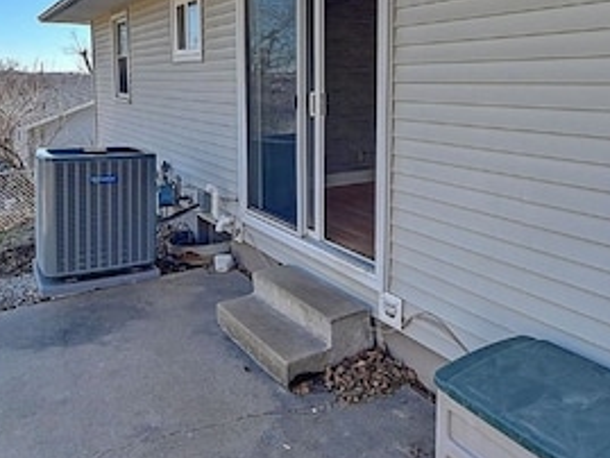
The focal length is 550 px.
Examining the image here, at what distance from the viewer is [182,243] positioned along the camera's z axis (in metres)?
5.75

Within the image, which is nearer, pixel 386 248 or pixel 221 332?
pixel 386 248

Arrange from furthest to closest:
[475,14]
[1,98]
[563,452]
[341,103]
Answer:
[1,98], [341,103], [475,14], [563,452]

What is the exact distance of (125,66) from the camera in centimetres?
775

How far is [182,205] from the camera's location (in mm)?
6054

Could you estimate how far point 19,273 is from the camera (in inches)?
207

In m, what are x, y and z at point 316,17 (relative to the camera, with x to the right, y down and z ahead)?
(0.08, -1.47, 3.64)

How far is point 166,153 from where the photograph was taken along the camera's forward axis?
21.4 feet

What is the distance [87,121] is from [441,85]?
21.9 m

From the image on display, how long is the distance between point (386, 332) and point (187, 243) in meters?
2.96

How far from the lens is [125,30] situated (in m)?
7.40

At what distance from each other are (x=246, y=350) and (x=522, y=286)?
1749mm

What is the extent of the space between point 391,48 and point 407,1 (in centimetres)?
27

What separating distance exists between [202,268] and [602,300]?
361 centimetres

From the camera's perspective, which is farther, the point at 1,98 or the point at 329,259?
the point at 1,98

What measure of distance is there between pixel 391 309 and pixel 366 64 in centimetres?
322

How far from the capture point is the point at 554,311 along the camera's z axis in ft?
7.75

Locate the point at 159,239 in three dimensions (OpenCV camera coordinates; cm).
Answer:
(-146, 6, 578)

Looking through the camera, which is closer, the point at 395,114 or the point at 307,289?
the point at 395,114

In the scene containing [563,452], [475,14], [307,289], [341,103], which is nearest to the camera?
[563,452]

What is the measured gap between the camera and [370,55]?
18.5 ft

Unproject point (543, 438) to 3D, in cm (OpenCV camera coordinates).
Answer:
(69, 59, 170)

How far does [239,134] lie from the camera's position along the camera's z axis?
4.79 metres
